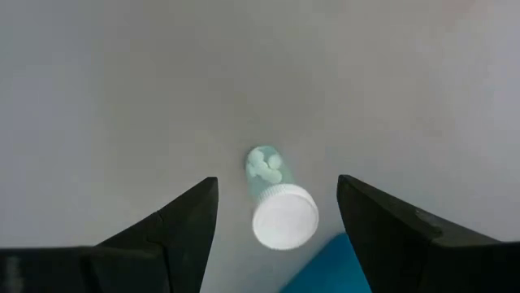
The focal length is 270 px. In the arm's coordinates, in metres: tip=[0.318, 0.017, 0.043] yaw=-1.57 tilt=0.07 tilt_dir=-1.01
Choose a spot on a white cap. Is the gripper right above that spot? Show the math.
White cap: pixel (286, 216)
Spot straight below the gripper: (283, 189)
Gap right in the picture ≈ -0.001 m
Gap up in the picture ≈ -0.005 m
Picture right, in the arm's axes = (cos(yaw), sin(yaw)) = (cos(-1.57), sin(-1.57)) = (0.001, -1.000)
Picture up, in the arm's axes = (-sin(yaw), cos(yaw)) = (1.000, 0.001)
Move = gap right · picture right + gap up · picture up = -0.001 · (0.001, -1.000) + (-0.005) · (1.000, 0.001) = (-0.005, 0.001) m
New position = tip + move = (0.318, 0.017) + (-0.005, 0.001) = (0.313, 0.018) m
Length of the move = √((-0.005)² + 0.001²) = 0.005 m
Lined up (within 0.02 m)? 0.005 < 0.02, so yes
